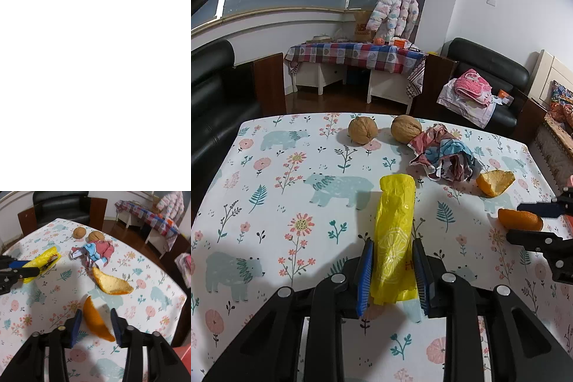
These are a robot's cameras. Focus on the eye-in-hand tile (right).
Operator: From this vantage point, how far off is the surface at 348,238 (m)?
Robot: Approximately 0.134 m
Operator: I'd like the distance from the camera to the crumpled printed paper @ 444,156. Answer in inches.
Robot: Approximately 6.3 in
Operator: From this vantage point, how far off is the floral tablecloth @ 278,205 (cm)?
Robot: Approximately 14.2 cm
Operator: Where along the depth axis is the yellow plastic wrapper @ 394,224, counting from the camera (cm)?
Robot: Approximately 11.4 cm
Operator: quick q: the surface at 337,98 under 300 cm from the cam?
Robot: Yes
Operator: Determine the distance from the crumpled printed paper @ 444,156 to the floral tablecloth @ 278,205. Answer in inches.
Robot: Approximately 6.2 in
